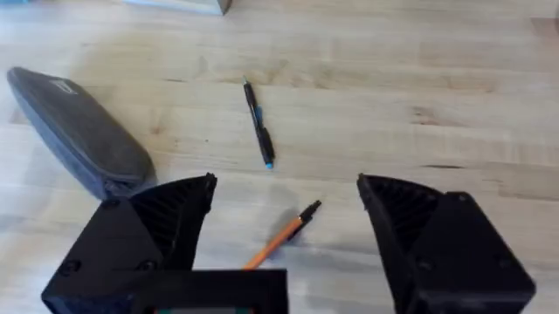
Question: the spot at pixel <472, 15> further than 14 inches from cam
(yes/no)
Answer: Yes.

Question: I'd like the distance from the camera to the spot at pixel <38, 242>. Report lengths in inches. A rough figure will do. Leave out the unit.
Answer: 18

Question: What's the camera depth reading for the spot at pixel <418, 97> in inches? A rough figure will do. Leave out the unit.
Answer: 18

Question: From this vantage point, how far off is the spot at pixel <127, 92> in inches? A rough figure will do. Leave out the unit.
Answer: 20

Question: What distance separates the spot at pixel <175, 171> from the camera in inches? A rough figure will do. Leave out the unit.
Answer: 18

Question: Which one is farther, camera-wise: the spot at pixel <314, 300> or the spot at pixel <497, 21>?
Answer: spot at pixel <497, 21>

